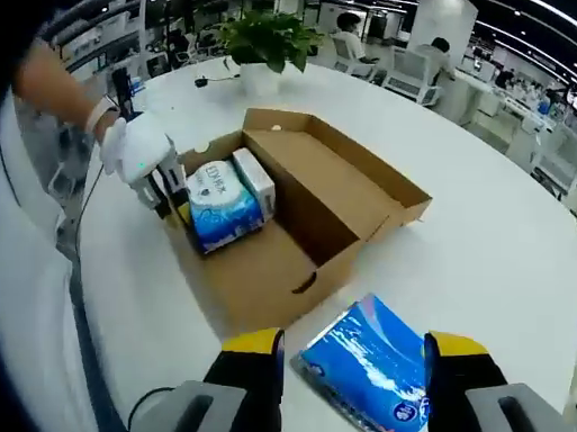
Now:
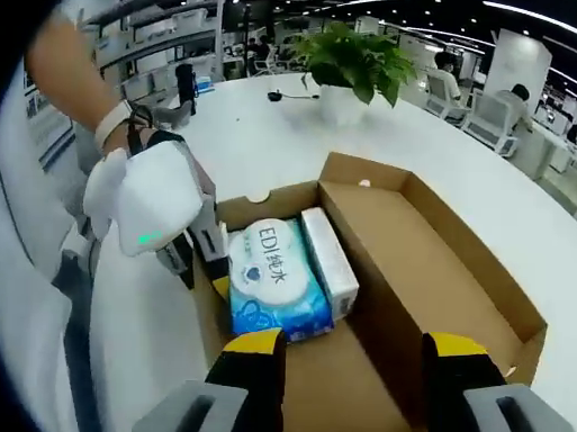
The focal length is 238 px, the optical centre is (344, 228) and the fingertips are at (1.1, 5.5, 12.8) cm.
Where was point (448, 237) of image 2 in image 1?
[345, 155]
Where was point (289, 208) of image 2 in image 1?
[224, 152]
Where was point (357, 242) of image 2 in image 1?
[273, 161]
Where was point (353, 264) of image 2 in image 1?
[271, 175]
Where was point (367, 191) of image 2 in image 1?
[279, 133]
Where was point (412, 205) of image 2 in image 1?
[316, 139]
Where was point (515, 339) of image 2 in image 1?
[400, 206]
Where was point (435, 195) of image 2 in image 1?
[333, 128]
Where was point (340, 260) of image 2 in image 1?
[261, 174]
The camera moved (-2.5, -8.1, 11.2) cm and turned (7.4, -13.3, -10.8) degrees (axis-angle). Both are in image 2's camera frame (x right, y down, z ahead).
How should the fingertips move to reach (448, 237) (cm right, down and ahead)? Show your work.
Match in image 1: (345, 155)
Lens distortion: too large to triangulate
Depth ≈ 30.2 cm
Right of the camera ≈ 14.1 cm
Down from the camera ≈ 1.3 cm
Offset = (right, down, depth) - fingertips = (14.1, 1.3, 30.2) - (1.1, 5.5, 12.8) = (13.0, -4.2, 17.4) cm
Between the fingers? no
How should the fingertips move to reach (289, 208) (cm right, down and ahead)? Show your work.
Match in image 1: (224, 152)
Lens distortion: too large to triangulate
Depth ≈ 28.6 cm
Right of the camera ≈ -6.8 cm
Down from the camera ≈ -2.4 cm
Offset = (right, down, depth) - fingertips = (-6.8, -2.4, 28.6) - (1.1, 5.5, 12.8) = (-7.9, -7.9, 15.8) cm
Between the fingers? no
